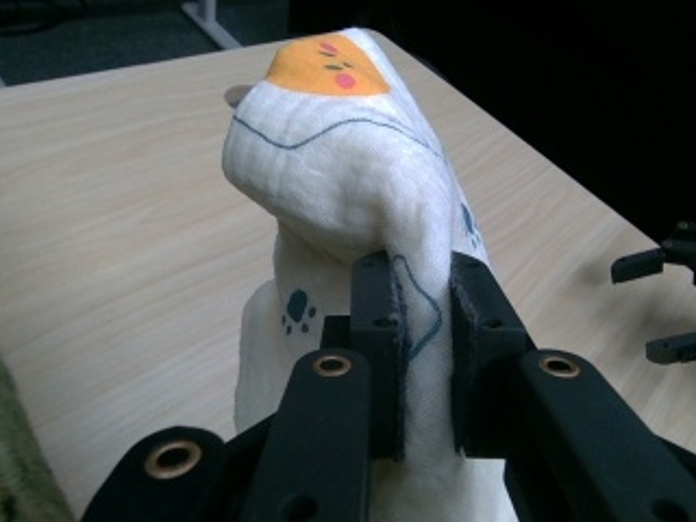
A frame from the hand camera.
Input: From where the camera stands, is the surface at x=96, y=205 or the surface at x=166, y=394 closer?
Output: The surface at x=166, y=394
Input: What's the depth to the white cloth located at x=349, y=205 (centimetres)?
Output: 10.6 cm
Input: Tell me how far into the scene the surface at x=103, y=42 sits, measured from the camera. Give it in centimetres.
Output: 157.8 cm
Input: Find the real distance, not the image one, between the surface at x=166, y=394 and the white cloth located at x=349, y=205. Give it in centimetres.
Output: 21.3 cm
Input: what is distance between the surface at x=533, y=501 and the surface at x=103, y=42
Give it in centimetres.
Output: 187.8 cm
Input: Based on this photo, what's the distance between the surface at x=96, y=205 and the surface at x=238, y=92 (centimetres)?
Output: 18.8 cm
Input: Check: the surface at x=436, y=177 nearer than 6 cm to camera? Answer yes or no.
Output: No
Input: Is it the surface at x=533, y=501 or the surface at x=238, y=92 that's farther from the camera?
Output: The surface at x=238, y=92
